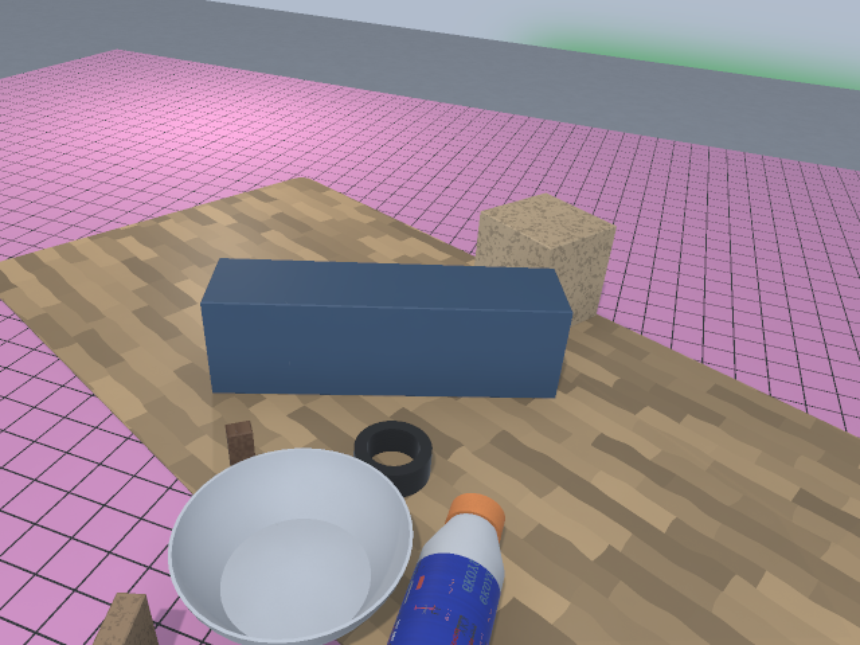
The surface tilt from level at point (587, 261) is 90°.
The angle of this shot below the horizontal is 33°.
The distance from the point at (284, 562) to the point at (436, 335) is 17 cm.
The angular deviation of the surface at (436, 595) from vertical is 76°.
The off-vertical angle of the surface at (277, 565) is 90°.
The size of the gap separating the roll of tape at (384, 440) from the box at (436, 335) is 5 cm.
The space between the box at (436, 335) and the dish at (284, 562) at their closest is 9 cm.
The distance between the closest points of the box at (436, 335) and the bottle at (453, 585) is 12 cm.
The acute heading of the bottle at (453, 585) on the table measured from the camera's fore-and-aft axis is 14°.
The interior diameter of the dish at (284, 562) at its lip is 11 cm.
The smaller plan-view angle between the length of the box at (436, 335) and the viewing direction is 84°.
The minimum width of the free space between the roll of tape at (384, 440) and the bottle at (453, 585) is 3 cm.
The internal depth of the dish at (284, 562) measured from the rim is 3 cm.
